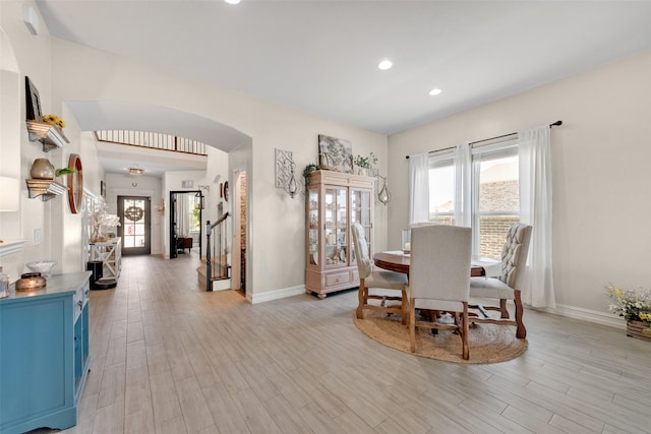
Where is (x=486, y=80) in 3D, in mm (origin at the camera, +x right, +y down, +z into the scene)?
(2002, -1692, 3270)

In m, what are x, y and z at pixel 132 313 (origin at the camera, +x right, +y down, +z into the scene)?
(-2.43, 1.22, 3.32)

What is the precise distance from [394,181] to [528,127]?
2273mm

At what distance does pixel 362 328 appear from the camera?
283 centimetres

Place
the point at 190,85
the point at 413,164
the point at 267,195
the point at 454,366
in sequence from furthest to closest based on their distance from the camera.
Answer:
the point at 413,164
the point at 267,195
the point at 190,85
the point at 454,366

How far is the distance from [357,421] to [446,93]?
3825 millimetres

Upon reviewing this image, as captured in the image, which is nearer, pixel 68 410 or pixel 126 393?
pixel 68 410

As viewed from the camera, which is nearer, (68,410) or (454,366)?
(68,410)

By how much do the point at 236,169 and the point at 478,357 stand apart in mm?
3951

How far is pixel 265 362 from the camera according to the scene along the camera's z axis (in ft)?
7.24

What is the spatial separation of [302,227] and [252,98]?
2.03m

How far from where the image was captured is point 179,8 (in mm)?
2170

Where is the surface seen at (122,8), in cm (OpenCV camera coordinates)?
(-167, -172, 217)

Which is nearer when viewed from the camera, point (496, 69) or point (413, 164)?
point (496, 69)

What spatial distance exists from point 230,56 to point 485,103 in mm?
3561

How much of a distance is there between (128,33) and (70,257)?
7.81 feet

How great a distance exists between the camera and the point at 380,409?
1654mm

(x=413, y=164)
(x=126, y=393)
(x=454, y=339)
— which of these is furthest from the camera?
(x=413, y=164)

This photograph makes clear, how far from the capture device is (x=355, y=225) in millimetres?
3393

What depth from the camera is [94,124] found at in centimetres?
327

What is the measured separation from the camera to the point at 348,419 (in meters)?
1.57

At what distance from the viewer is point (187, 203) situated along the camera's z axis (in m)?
10.1

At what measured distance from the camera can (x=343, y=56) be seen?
9.21 ft
